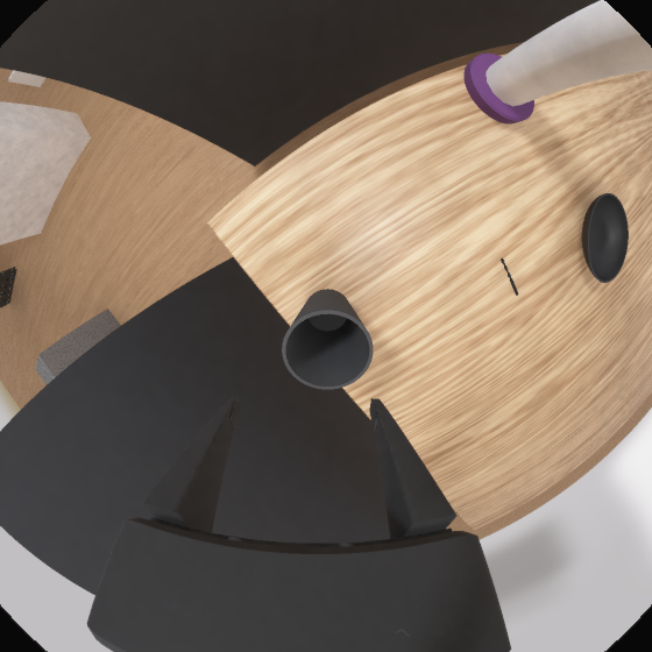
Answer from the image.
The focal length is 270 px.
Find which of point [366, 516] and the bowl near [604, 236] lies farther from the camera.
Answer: point [366, 516]
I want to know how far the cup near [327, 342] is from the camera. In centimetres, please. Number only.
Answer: 27.4
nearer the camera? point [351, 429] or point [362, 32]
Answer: point [362, 32]
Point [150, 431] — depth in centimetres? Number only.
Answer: 30.9
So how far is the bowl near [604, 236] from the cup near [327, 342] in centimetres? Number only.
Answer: 45.0
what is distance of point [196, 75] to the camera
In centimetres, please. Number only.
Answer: 25.5
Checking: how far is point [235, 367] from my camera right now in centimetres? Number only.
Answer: 58.8
